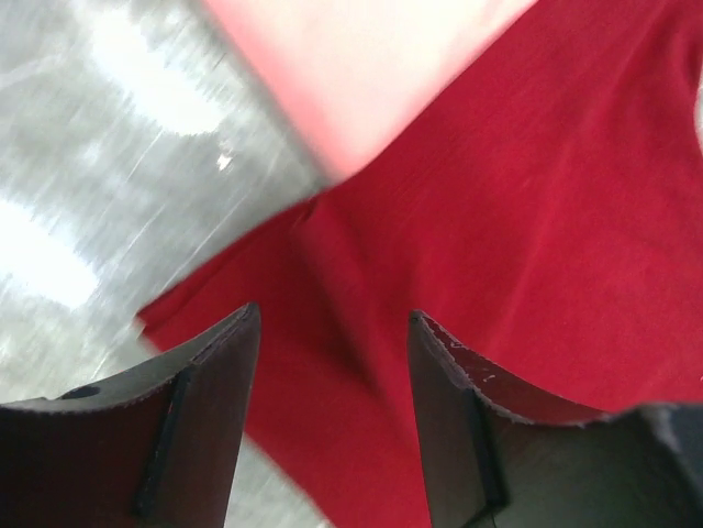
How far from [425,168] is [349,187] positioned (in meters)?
0.04

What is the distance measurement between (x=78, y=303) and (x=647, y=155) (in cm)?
32.5

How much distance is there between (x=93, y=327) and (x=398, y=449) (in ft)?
0.58

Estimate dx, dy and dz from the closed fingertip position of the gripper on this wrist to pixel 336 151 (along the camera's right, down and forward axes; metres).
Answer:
(0.000, -0.068, 0.040)

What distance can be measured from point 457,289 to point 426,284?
0.02 m

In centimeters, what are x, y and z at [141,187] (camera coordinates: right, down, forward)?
(-8.8, -3.3, 18.1)

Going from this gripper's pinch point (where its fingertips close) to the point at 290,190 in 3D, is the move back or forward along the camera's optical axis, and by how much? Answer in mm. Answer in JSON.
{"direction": "forward", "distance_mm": 54}

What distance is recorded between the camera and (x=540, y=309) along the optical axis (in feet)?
0.89

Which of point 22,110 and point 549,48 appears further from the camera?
point 549,48

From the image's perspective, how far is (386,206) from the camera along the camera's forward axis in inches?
8.21

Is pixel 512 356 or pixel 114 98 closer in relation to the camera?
pixel 114 98

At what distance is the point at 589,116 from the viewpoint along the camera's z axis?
0.785 ft

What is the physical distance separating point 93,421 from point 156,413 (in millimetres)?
18

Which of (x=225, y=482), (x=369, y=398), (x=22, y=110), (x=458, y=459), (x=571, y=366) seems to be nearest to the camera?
(x=458, y=459)

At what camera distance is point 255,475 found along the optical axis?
232 millimetres

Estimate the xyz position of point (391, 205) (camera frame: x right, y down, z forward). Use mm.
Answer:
(20, -30, 209)

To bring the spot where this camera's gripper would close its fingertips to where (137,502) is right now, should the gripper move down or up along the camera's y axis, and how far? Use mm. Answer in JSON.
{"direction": "down", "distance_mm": 21}

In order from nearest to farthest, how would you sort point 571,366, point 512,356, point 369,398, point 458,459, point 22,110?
1. point 458,459
2. point 22,110
3. point 369,398
4. point 512,356
5. point 571,366

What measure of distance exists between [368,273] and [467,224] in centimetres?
6.1

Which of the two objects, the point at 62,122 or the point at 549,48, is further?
the point at 549,48

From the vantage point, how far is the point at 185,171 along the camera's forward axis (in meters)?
0.18

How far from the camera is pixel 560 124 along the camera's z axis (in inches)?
9.15

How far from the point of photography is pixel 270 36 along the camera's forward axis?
0.17 m

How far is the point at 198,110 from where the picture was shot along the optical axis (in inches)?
7.14

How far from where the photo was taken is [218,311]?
0.20 metres

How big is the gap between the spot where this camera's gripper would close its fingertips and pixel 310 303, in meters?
0.07

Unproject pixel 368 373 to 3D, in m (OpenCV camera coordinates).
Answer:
(0.010, 0.059, 0.238)
